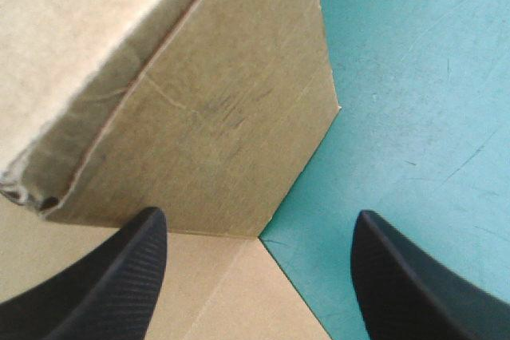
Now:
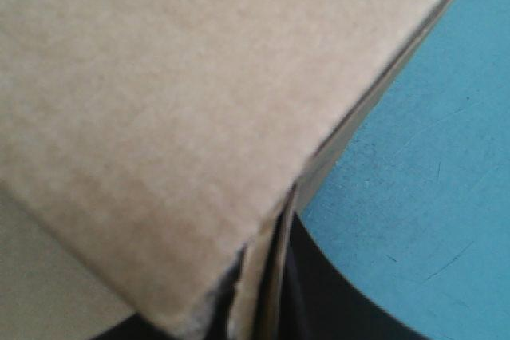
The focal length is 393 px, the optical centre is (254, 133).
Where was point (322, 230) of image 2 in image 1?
[337, 149]
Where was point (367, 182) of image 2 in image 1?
[374, 96]
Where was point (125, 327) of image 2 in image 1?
on the gripper
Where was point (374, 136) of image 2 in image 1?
[375, 49]
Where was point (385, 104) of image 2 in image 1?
[382, 16]
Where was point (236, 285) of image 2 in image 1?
on the gripper
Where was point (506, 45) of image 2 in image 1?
out of view
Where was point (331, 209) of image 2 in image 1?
[343, 129]
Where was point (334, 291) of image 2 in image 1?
on the gripper
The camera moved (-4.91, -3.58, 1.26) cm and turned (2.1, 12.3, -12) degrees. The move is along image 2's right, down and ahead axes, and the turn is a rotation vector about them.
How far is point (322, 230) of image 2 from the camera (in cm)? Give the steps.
Match in image 1: (337, 149)
Lens distortion: small
With the camera's turn undone = (337, 149) rotated by (-2.1, -12.3, 12) degrees = (246, 171)
Parallax in x = 246 - 322 = -76 px
Pixels from centre = 246 - 254 = -8 px
Depth = (focal length · move right - pixels from centre · move ahead) / parallax = (393 · (-4.91) - (-8) · 1.26) / (-76) = (-1929.63 - (-10.08)) / (-76) = -1919.55 / (-76) = 25.3 cm
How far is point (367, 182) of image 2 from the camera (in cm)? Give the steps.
Match in image 1: (374, 96)
Lens distortion: small
With the camera's turn undone = (374, 96) rotated by (-2.1, -12.3, 12) degrees = (290, 128)
Parallax in x = 290 - 367 = -77 px
Pixels from centre = 290 - 254 = 36 px
Depth = (focal length · move right - pixels from centre · move ahead) / parallax = (393 · (-4.91) - 36 · 1.26) / (-77) = (-1929.63 - 45.36) / (-77) = -1974.99 / (-77) = 25.6 cm
